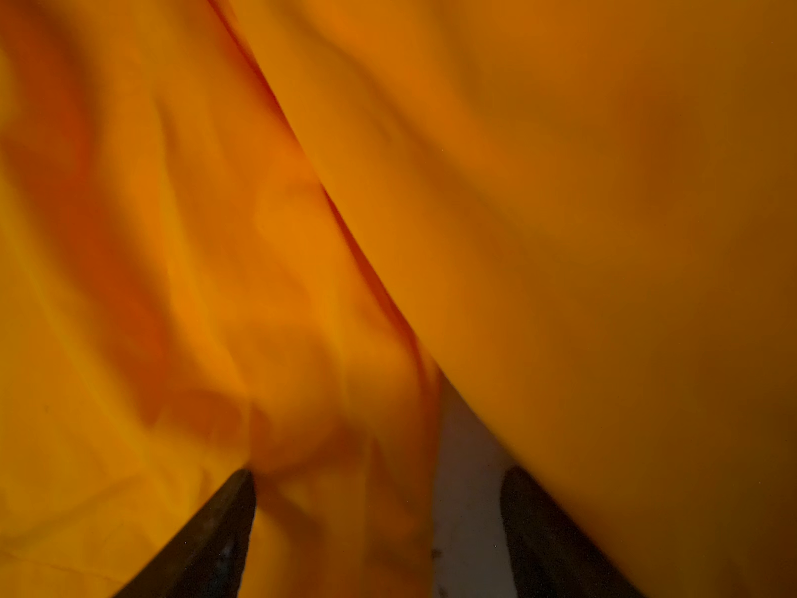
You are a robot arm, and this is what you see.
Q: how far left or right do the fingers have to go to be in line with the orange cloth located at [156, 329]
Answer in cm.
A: left by 6.6 cm
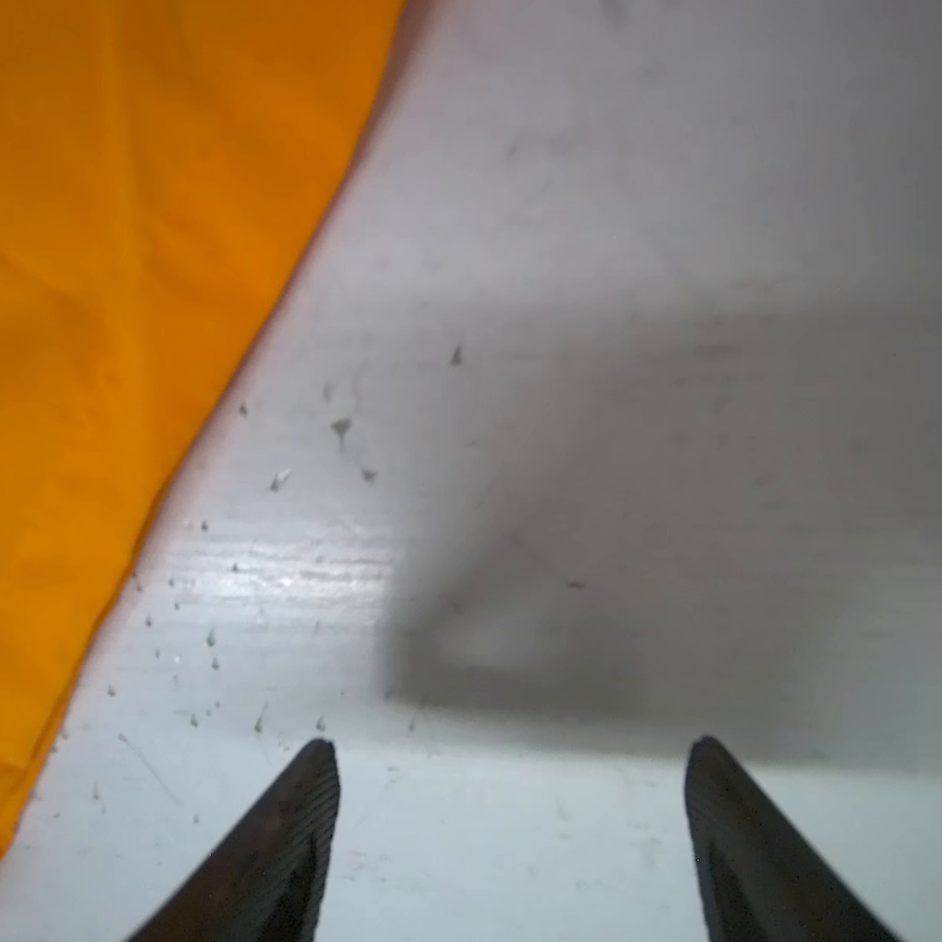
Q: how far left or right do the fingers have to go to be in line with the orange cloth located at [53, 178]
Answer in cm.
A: left by 7.1 cm
